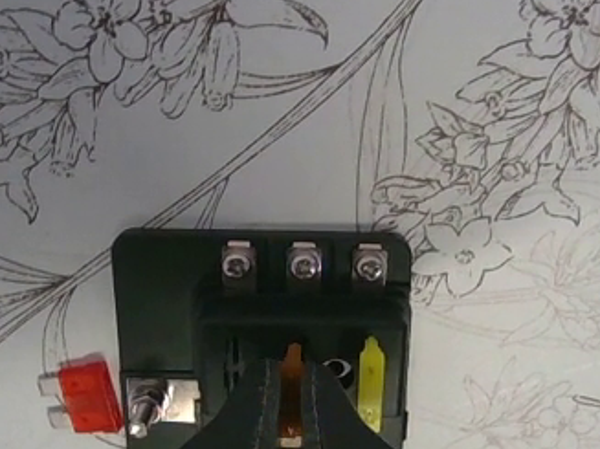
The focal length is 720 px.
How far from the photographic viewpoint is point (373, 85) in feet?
0.537

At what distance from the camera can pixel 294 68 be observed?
16.3 centimetres

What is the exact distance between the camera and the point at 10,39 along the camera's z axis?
16.3cm

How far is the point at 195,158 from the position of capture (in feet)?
0.552

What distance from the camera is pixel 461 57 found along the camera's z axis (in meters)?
0.162

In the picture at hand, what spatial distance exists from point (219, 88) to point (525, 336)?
0.095 m

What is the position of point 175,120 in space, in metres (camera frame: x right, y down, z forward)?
(-0.028, -0.023, 0.166)

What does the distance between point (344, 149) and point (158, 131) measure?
0.140 ft

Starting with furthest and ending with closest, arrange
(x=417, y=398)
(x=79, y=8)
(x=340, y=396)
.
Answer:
(x=417, y=398)
(x=79, y=8)
(x=340, y=396)

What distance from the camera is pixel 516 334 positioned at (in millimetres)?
177

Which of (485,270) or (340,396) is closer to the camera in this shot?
(340,396)

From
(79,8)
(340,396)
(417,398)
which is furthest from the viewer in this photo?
(417,398)

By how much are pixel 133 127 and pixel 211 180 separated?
21 mm

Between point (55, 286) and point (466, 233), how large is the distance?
0.101 m

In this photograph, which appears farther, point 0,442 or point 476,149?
point 0,442

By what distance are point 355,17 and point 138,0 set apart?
0.047 m

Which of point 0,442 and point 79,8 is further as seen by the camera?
point 0,442

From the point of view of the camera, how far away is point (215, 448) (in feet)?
0.307

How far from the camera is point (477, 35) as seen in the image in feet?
0.526

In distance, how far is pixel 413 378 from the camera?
0.593 ft

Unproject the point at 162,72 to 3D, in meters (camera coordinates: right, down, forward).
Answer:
(-0.031, -0.034, 0.164)

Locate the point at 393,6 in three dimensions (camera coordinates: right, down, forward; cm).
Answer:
(2.0, -4.7, 15.9)

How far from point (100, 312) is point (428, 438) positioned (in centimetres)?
9.1
